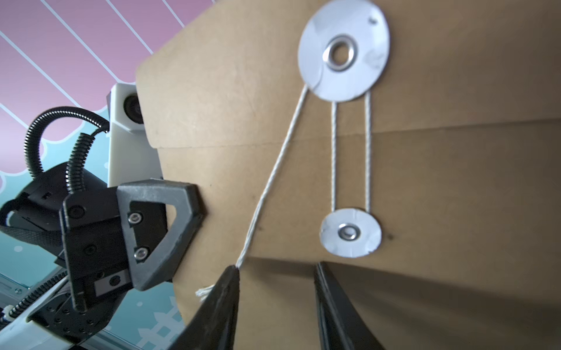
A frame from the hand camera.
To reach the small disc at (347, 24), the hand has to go right.
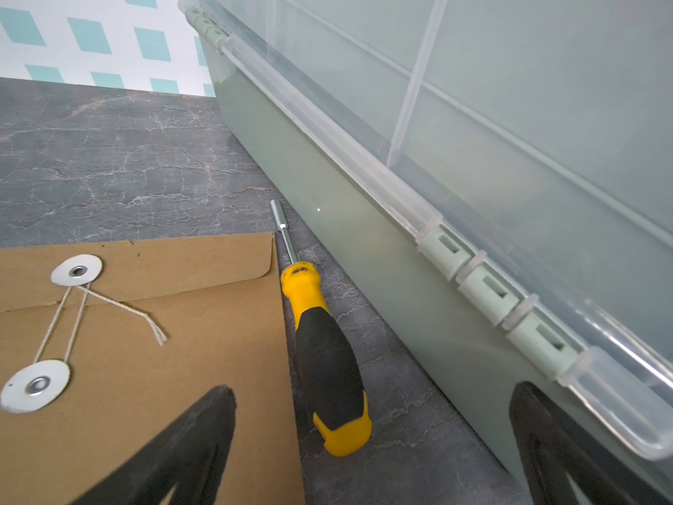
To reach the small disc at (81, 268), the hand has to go left.
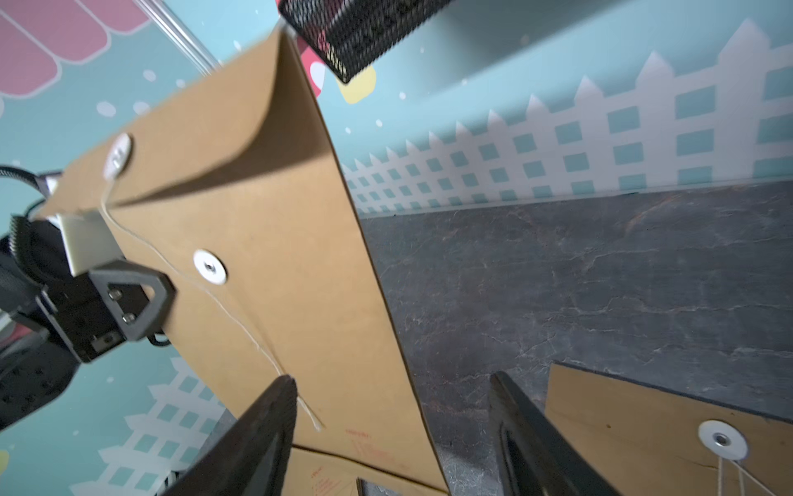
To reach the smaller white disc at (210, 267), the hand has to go left.
